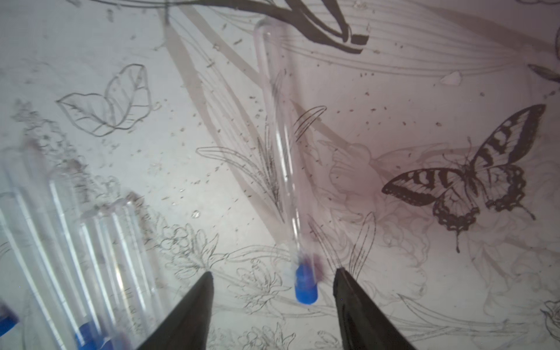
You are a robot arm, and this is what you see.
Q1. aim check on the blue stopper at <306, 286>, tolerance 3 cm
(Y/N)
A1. N

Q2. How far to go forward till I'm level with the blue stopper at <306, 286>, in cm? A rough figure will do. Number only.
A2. 3

